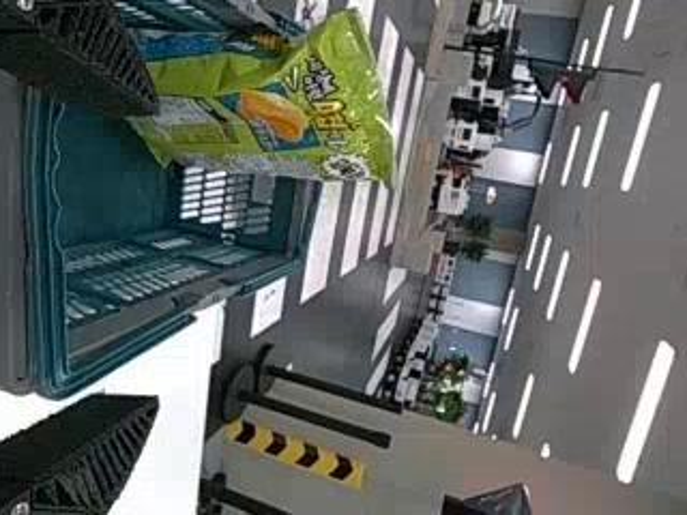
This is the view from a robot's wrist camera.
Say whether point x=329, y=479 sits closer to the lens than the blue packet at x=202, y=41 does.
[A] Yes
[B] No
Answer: [B]
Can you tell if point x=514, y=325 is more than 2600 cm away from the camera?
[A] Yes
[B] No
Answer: [B]
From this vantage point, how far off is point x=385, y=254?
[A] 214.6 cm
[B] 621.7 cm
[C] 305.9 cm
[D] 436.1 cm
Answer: [B]
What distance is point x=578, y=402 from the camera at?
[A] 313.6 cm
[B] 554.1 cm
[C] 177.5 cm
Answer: [B]
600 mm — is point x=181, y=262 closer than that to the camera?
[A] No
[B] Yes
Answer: [B]
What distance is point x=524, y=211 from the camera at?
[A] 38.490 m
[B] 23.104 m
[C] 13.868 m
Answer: [C]
